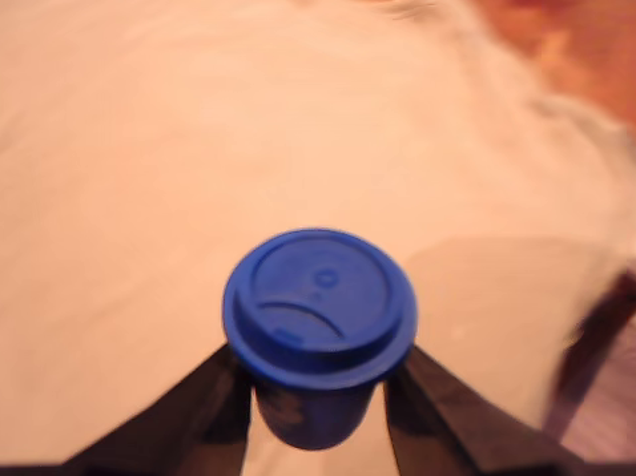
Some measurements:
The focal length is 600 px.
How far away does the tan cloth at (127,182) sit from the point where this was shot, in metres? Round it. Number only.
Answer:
0.31
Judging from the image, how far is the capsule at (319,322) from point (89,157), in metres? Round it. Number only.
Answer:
0.25
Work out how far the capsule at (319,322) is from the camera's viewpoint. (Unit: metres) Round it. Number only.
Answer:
0.10
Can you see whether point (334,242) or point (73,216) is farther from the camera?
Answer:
point (73,216)
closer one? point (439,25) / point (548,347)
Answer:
point (548,347)
